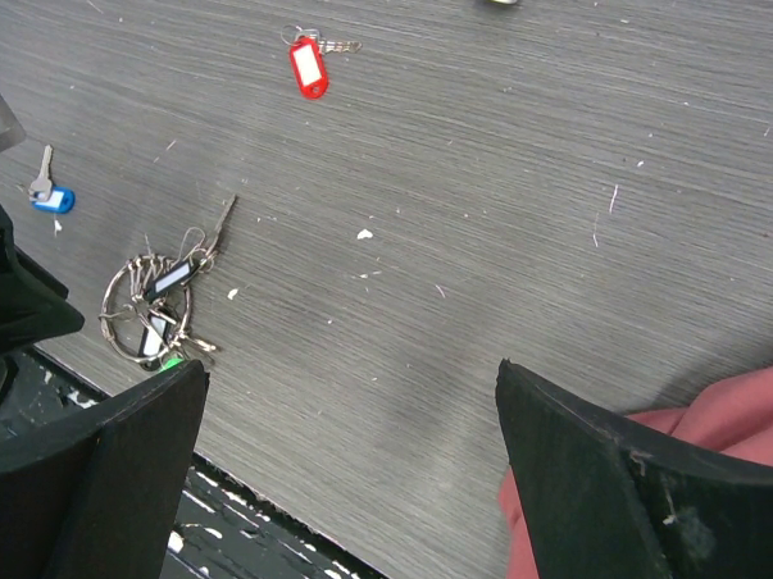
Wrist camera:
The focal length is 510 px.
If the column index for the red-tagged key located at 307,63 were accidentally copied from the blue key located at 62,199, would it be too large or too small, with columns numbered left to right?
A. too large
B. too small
B
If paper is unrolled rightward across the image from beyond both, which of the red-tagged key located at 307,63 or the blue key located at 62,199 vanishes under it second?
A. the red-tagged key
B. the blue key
A
